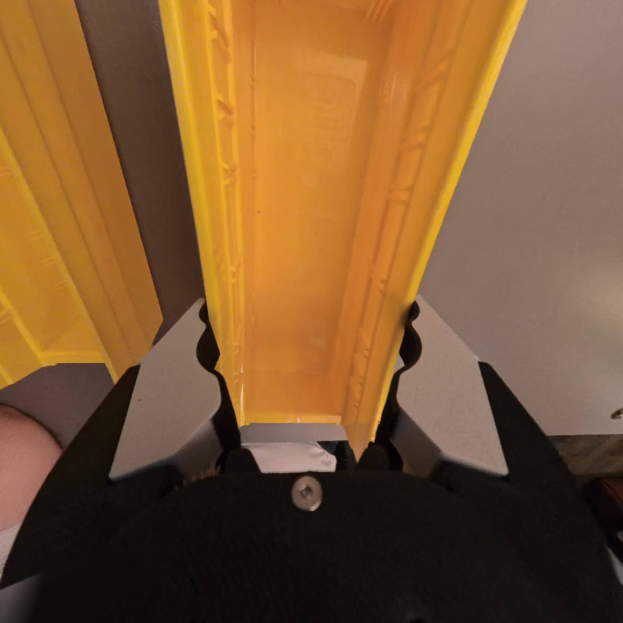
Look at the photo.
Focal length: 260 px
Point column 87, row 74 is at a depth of 15.9 cm.
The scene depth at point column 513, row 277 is 28.0 cm.
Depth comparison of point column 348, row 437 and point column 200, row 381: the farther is point column 348, row 437.
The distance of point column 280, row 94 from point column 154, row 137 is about 9.8 cm.
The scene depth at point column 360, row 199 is 20.1 cm.
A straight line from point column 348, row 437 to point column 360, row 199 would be 18.9 cm long.
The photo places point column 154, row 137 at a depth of 19.0 cm.
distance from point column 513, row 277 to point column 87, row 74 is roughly 38.8 cm
